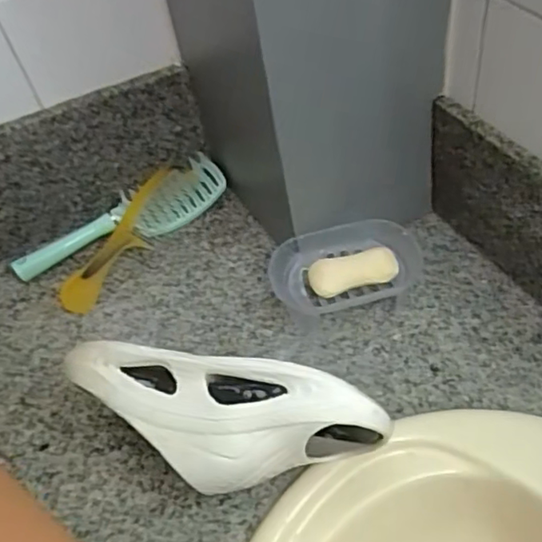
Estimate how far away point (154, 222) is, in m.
0.68
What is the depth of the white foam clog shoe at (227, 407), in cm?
47.9
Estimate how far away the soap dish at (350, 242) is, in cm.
62.8
